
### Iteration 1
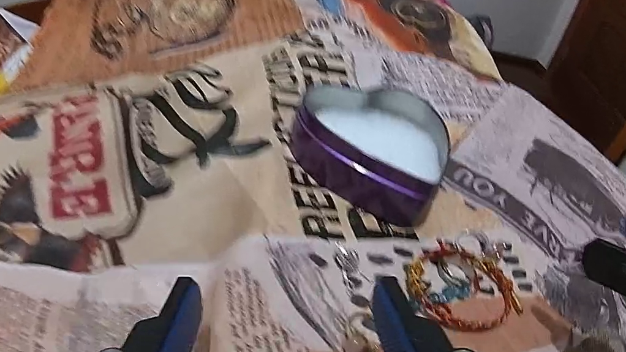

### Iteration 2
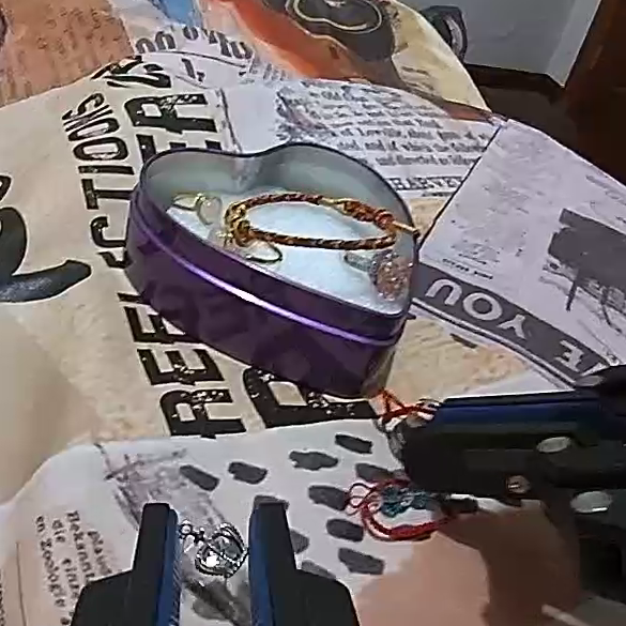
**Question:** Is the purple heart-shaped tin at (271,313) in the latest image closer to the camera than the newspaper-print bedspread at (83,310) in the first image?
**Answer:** no

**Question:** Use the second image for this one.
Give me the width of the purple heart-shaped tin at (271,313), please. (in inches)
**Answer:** 3.6 inches

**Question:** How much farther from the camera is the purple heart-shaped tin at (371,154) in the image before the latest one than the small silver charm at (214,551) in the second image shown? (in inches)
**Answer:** 1.5 inches

